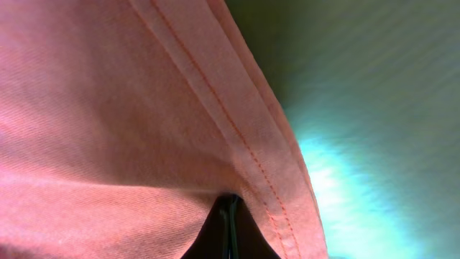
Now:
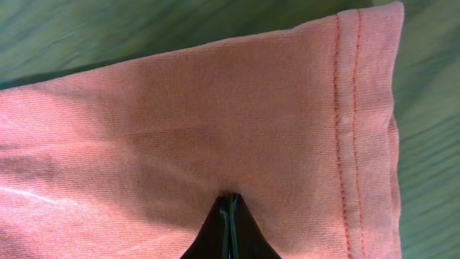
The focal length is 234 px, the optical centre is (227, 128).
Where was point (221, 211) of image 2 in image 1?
on the gripper
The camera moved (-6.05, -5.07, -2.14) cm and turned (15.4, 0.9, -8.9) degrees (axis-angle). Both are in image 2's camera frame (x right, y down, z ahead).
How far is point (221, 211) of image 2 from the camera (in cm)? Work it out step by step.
Match in image 1: it moves with the camera, so can't triangulate
Estimated depth ≈ 7.8 cm
